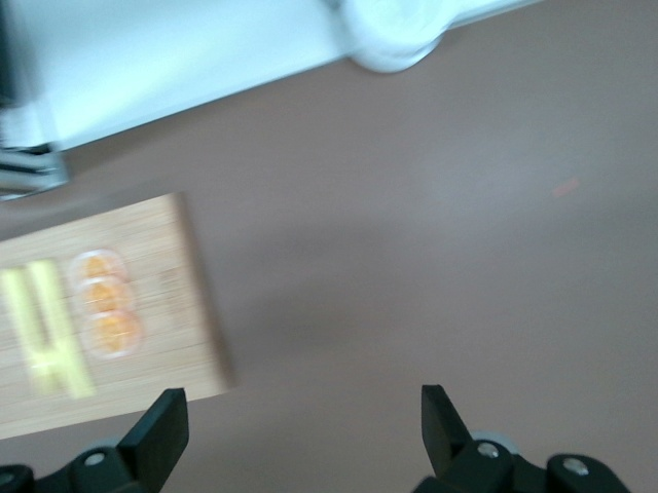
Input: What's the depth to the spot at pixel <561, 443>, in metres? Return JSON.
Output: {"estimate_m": 0.425}
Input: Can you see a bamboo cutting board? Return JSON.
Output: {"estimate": true}
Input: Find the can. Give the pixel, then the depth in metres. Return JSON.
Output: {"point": null, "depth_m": null}
